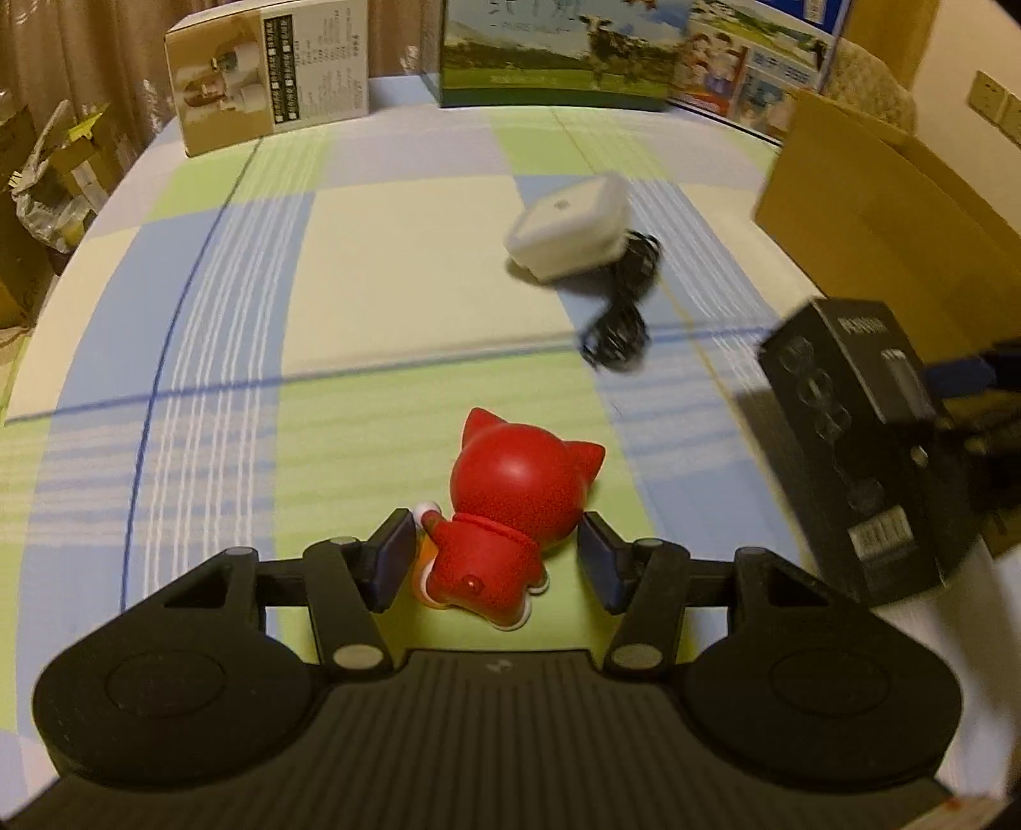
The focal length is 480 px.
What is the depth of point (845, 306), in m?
0.159
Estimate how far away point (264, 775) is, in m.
0.036
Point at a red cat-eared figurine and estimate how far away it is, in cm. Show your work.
Position in the image: (519, 482)
Opposite edges: (461, 607), (532, 426)
Size in the image = √((532 − 461)² + (607 − 426)²) = 194 px
True size ≈ 6.0 cm
Depth = focal length × true size / size in the image = 480 × 6.0 / 194 = 14.8 cm
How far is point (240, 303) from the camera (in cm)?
23.1
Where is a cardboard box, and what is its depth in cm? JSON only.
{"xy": [253, 67], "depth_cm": 29.0}
